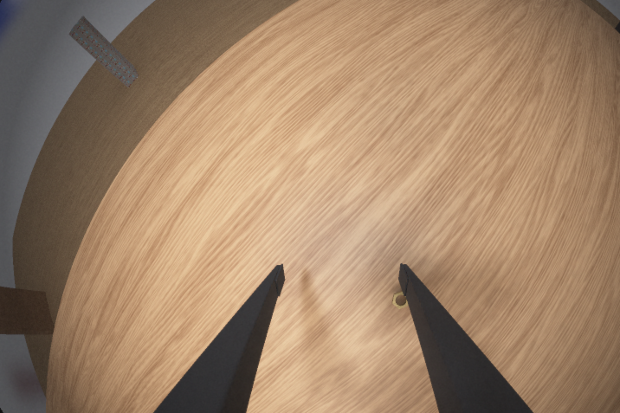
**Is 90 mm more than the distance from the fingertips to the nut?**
yes

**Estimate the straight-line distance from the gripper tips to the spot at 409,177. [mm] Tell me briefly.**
Estimated at 79 mm.

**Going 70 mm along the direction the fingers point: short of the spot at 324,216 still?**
no

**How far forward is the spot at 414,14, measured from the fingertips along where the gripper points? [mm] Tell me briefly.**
156 mm or so.

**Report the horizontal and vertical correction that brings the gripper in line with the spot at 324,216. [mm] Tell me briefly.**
Approximately 11 mm left and 15 mm up.

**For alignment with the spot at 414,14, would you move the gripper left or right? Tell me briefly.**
Looks like right.

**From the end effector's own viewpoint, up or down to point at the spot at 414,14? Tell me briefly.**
It has to go up to point at the spot at 414,14.

